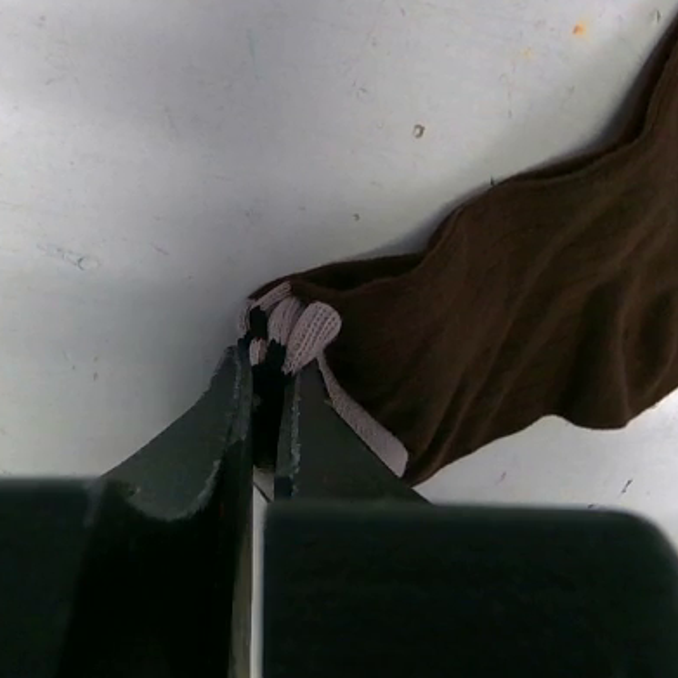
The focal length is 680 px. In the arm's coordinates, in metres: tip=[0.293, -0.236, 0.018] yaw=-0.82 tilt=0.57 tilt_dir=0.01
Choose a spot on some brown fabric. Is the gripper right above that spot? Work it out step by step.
Brown fabric: at (564, 293)
Going straight down, the gripper lands at: (262, 342)
Error right in the picture ≈ 0.084 m
Error up in the picture ≈ -0.001 m
Picture right, in the arm's axes = (cos(yaw), sin(yaw)) = (cos(-0.82), sin(-0.82)) = (0.682, -0.731)
Picture up, in the arm's axes = (-sin(yaw), cos(yaw)) = (0.731, 0.682)
Move = error right * picture right + error up * picture up = 0.084 * (0.682, -0.731) + (-0.001) * (0.731, 0.682) = (0.057, -0.062) m
New position = tip + move = (0.293, -0.236) + (0.057, -0.062) = (0.350, -0.298) m
Distance to move = sqrt(0.057^2 + (-0.062)^2) = 0.084 m
Lined up (within 0.02 m)? 0.084 >= 0.02, so no
